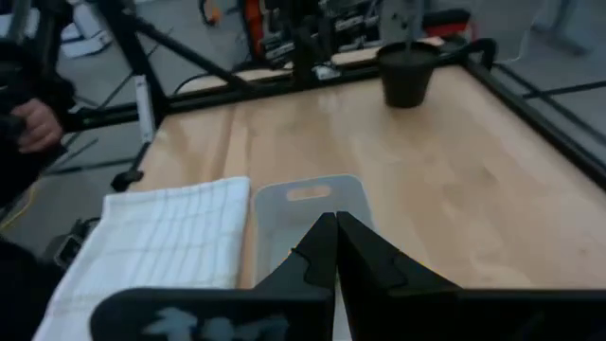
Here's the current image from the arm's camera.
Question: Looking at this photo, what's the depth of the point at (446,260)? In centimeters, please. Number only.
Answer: 36.2

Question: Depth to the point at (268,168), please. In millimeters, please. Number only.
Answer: 546

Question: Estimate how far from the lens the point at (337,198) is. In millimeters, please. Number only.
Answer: 399

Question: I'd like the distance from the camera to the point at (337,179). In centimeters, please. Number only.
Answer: 38.2

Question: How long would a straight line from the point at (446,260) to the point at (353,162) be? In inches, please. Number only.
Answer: 8.6

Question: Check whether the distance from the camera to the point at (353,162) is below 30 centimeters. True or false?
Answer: False

